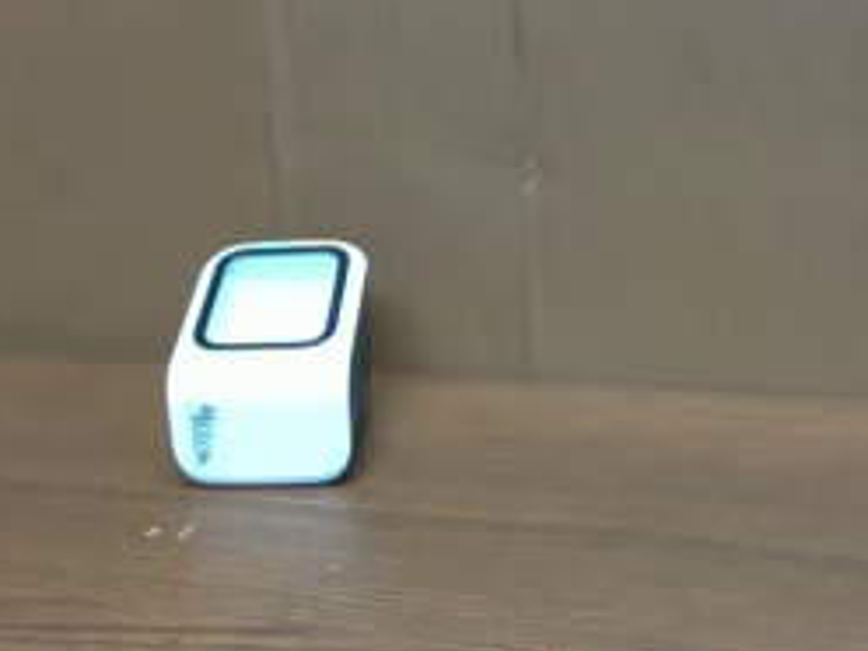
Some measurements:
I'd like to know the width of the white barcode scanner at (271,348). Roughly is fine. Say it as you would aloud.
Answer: Ninety-six millimetres.
